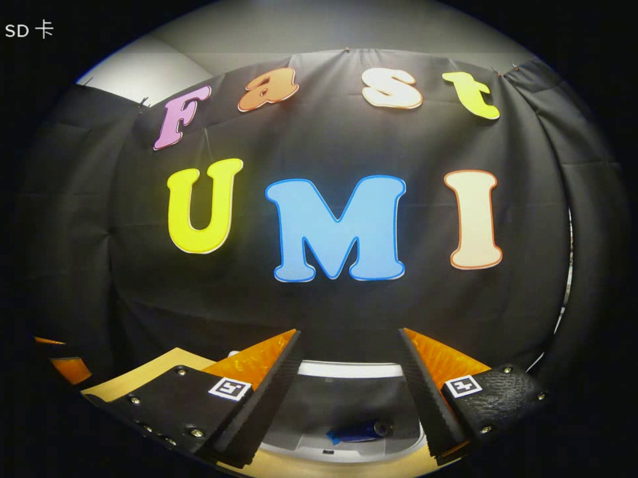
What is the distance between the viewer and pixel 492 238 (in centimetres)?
41.7

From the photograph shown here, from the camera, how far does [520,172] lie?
38.4 centimetres

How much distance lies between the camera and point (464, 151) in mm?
429

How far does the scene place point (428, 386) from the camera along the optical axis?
2.45 inches

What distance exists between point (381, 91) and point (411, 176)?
1.103 feet

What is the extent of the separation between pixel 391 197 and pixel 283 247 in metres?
0.291

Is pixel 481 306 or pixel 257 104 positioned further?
pixel 257 104

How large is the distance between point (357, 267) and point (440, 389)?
0.430 meters

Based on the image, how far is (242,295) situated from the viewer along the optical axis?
541 mm

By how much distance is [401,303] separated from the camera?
471mm

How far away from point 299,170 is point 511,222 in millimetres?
594

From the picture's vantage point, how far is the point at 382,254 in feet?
1.559

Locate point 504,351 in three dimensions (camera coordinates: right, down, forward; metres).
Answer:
(0.567, 0.412, 0.380)

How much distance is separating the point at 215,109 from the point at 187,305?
0.754 metres

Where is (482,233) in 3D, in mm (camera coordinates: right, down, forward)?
(410, -20, 424)

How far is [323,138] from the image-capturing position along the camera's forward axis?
49.3 centimetres

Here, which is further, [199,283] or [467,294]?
[199,283]

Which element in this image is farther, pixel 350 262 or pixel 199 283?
pixel 199 283

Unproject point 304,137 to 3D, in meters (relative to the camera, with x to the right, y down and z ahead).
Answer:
(-0.049, -0.300, 0.501)

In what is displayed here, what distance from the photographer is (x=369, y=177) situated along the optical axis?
47.4cm

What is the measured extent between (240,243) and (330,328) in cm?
34.3
